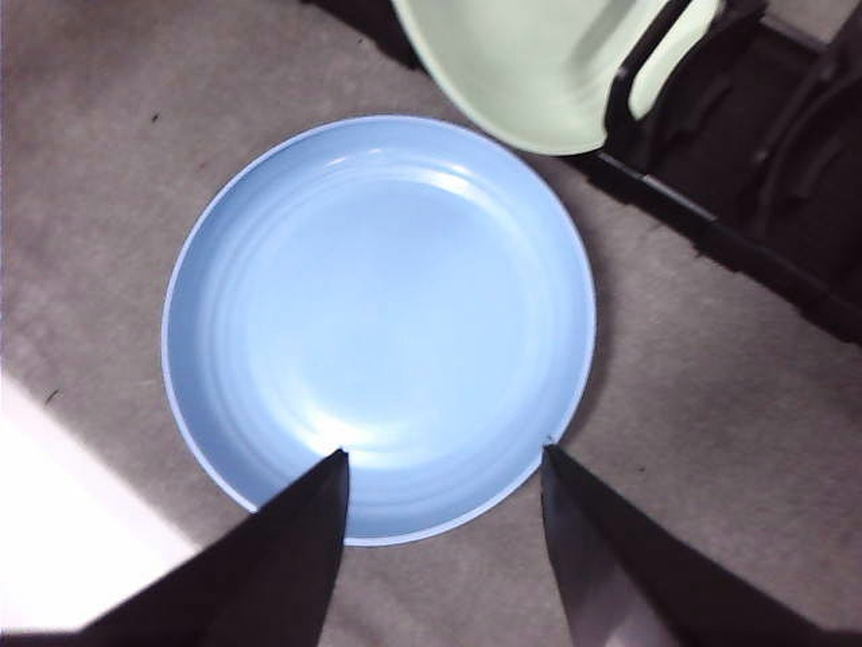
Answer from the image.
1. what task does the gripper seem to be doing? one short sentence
It seems to be picking up the blue plate, probably to put it in the black rack.
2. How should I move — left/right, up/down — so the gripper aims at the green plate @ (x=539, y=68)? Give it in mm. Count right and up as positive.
(45, 80)
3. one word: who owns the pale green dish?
Unknown
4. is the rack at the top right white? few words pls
No, it's black.
